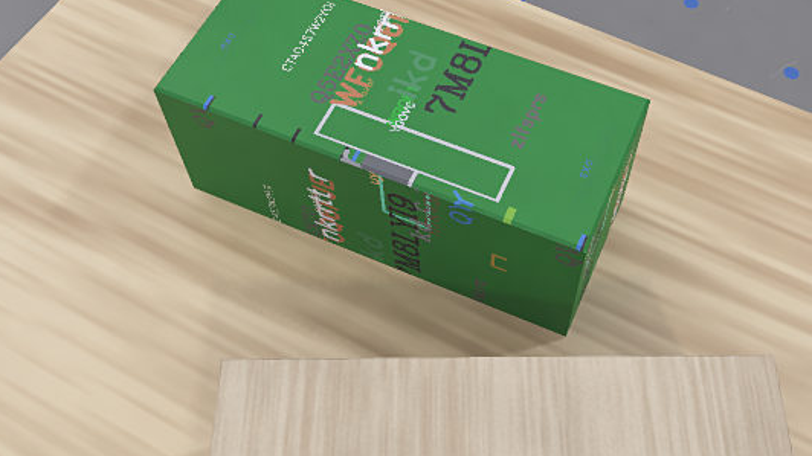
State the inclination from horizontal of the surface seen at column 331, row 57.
0°
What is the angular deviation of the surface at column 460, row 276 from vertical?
0°
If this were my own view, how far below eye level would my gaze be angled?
60°
